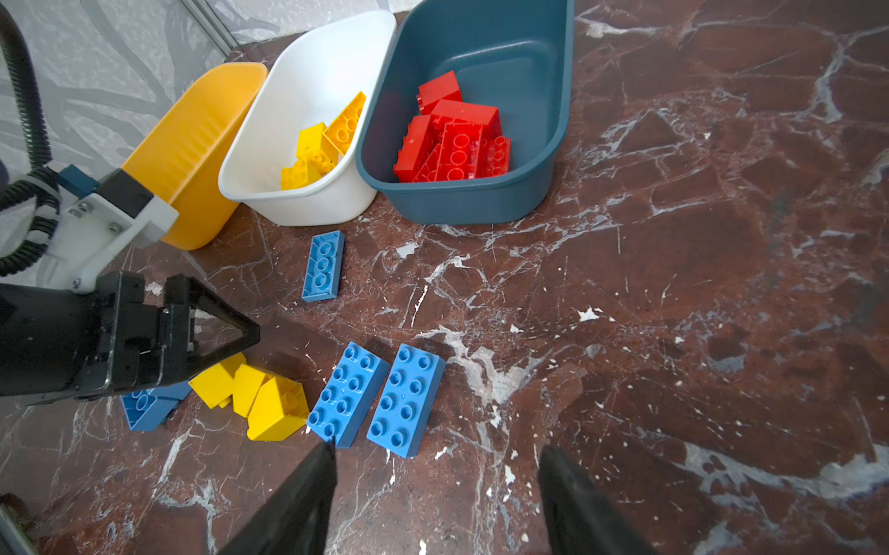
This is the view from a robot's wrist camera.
1. To get my fingers lined up with the yellow wedge lego seen at x=341, y=132, which way and how far do I move sideways? (Unit: cm)
9.8 cm left.
2. remaining fingertip advance to the yellow wedge lego seen at x=341, y=132? (Unit: cm)
Estimated 32.2 cm.
3. Up or down in the image to point at the yellow wedge lego seen at x=341, y=132?
Head up to aim at the yellow wedge lego seen at x=341, y=132.
